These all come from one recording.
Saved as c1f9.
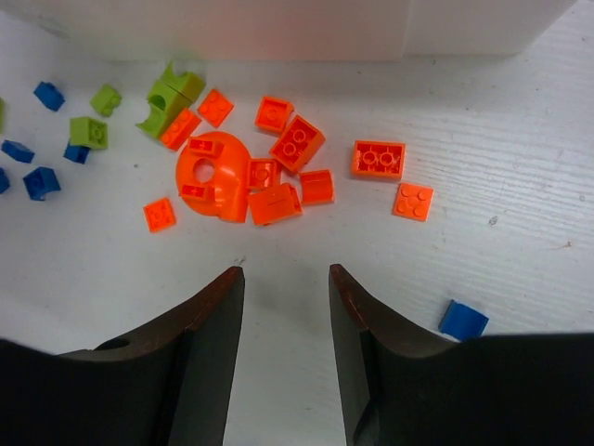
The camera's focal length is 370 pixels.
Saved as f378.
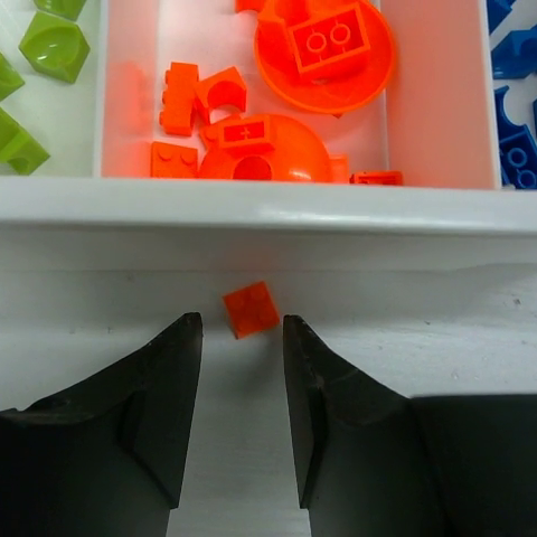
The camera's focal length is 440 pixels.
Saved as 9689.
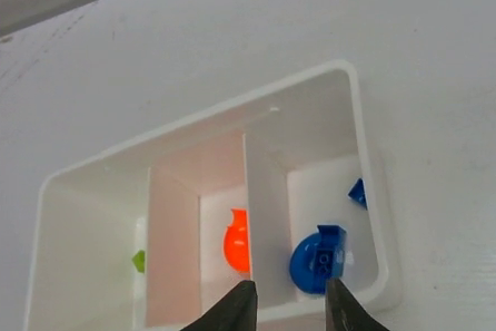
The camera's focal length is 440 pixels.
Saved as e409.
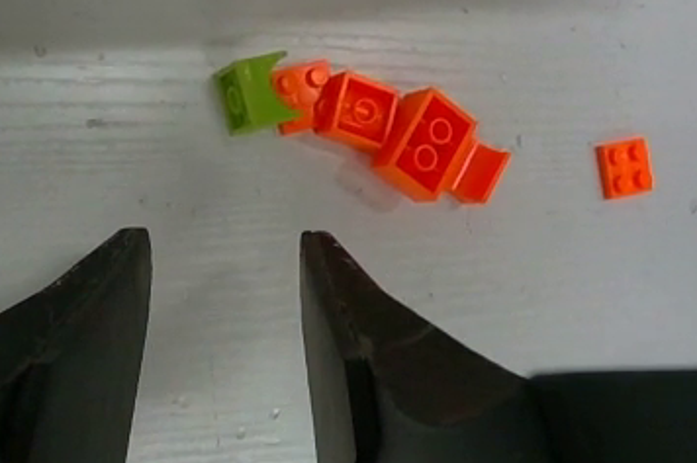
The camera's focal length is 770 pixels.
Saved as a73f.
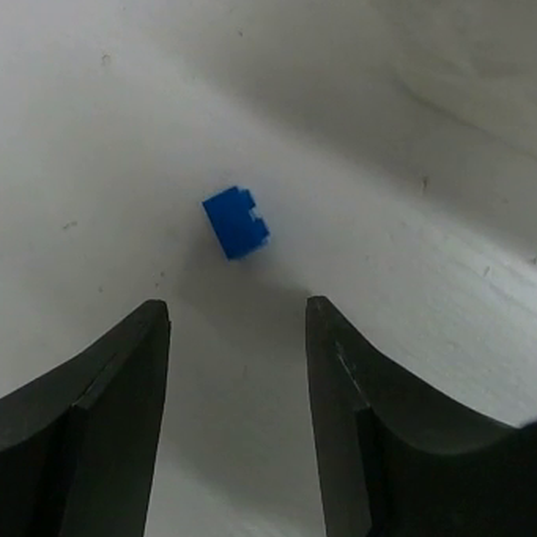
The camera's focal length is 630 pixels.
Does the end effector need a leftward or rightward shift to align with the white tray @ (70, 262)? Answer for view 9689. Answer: Left.
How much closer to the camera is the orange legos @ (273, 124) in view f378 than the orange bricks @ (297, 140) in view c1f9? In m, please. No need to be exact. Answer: 0.05 metres.
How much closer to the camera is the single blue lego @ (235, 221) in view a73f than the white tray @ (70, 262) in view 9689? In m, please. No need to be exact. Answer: 0.20 metres.
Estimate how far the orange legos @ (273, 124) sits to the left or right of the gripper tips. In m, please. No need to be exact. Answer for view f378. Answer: 0.01 metres right.
